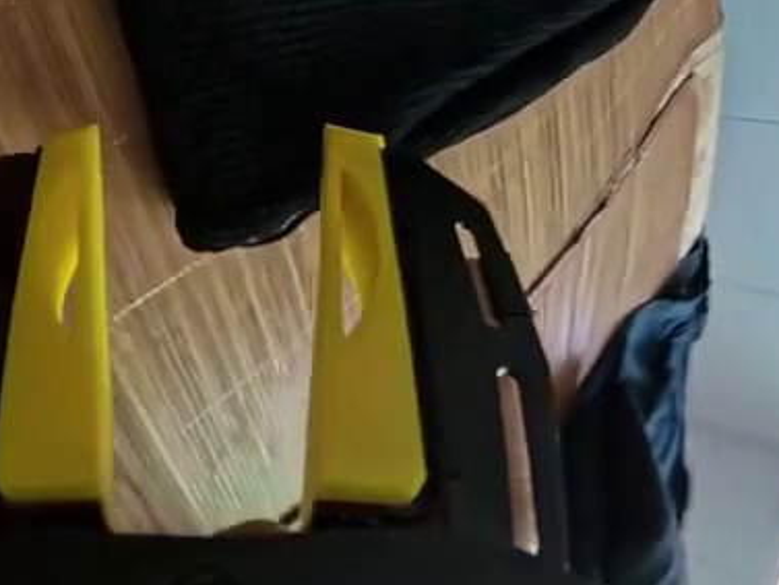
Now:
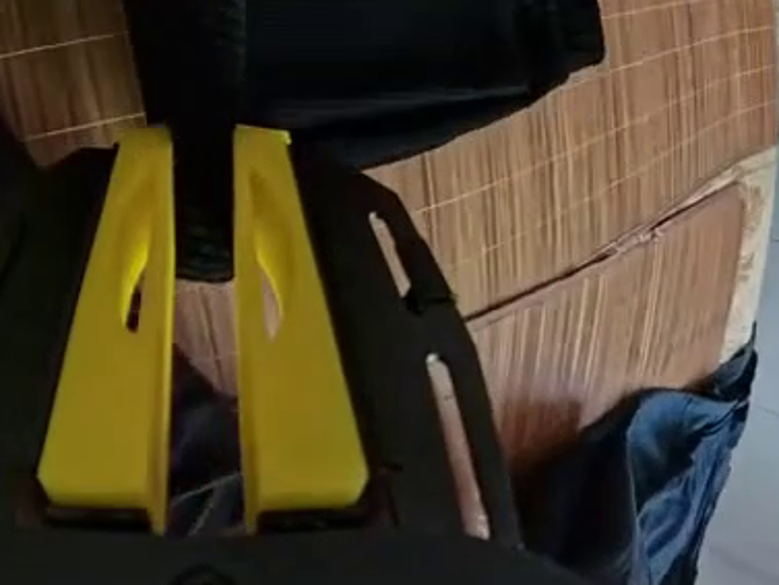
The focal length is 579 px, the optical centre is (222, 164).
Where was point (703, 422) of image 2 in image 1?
[672, 325]
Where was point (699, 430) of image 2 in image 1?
[670, 334]
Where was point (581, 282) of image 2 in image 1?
[587, 238]
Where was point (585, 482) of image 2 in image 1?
[602, 447]
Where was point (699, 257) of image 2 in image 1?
[666, 163]
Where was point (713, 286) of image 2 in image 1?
[676, 188]
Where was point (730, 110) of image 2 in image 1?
[682, 0]
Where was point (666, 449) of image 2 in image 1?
[647, 367]
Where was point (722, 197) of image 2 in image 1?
[681, 94]
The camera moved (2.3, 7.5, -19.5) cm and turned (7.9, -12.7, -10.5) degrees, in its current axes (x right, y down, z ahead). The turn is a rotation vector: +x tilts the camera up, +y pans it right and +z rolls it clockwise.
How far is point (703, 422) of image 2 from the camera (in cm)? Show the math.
Same point in image 1: (672, 325)
Lens distortion: too large to triangulate
Depth ≈ 79.8 cm
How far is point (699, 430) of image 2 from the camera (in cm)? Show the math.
Same point in image 1: (670, 334)
Lens distortion: too large to triangulate
Depth ≈ 79.6 cm
